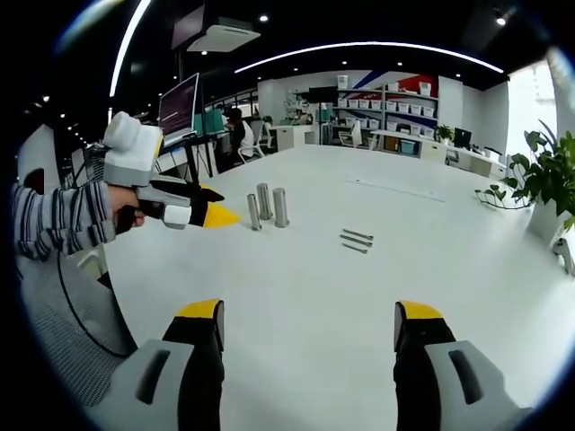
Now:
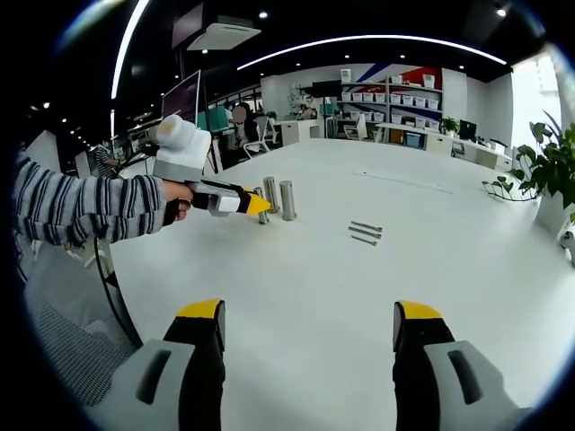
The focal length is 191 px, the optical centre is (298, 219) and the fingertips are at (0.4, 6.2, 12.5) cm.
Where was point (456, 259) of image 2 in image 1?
[448, 267]
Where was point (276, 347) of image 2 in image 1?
[271, 350]
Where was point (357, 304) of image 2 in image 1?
[348, 310]
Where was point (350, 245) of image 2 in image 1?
[342, 252]
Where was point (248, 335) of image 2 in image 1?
[243, 338]
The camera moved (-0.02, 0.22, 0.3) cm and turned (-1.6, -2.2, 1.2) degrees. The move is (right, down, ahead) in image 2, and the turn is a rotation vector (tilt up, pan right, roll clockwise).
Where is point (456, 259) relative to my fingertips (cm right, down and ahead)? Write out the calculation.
In image 1: (448, 267)
Lens distortion: too large to triangulate
Depth ≈ 19.7 cm
Right of the camera ≈ 22.4 cm
Down from the camera ≈ 5.7 cm
Offset = (right, down, depth) - fingertips = (22.4, 5.7, 19.7) - (0.4, 6.2, 12.5) = (22.0, -0.5, 7.2) cm
Is that point where the fingertips would close? no
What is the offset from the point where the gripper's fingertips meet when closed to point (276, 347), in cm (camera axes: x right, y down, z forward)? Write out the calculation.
In image 1: (271, 350)
Lens distortion: too large to triangulate
Depth ≈ 14.2 cm
Right of the camera ≈ -2.0 cm
Down from the camera ≈ 11.4 cm
Offset = (right, down, depth) - fingertips = (-2.0, 11.4, 14.2) - (0.4, 6.2, 12.5) = (-2.4, 5.2, 1.7) cm
Is that point where the fingertips would close? no
